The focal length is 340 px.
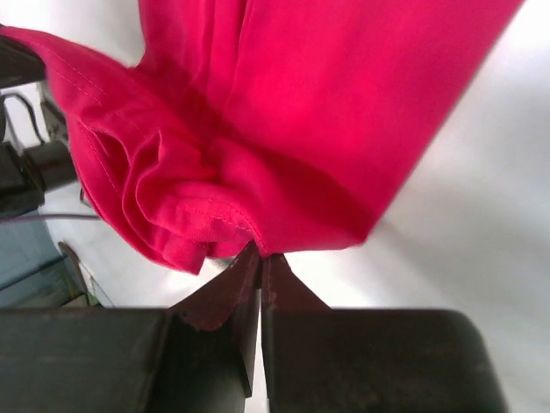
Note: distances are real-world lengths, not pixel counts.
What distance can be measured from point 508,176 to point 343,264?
118 millimetres

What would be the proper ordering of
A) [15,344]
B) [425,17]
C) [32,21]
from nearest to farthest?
[15,344], [425,17], [32,21]

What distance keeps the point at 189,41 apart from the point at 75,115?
9.7 centimetres

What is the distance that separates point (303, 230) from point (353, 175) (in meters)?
0.050

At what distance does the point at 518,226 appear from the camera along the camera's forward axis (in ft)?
0.496

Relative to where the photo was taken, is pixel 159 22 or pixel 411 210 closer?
pixel 411 210

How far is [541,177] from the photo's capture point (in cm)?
13.8

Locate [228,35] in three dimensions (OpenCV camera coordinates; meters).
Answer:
(-0.029, -0.105, 0.211)

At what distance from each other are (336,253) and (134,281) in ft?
1.576

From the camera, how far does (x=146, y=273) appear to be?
1.748 feet

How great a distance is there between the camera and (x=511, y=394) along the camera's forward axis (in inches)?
7.44

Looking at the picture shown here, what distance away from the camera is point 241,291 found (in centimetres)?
9.0

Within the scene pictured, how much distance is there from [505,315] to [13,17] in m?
0.620

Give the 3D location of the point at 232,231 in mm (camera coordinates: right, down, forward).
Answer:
(-20, 12, 159)

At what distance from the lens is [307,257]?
0.259 meters

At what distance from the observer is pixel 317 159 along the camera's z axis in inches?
8.09

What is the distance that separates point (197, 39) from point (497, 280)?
0.227 m

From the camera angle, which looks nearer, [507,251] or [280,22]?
[507,251]

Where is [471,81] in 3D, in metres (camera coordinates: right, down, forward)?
(0.080, -0.051, 0.140)

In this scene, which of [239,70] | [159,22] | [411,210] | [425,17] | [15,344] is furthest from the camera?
[159,22]

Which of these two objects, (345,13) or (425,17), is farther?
(345,13)

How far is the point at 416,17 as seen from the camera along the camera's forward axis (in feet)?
0.463

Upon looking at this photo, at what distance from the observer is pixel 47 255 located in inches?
158.45
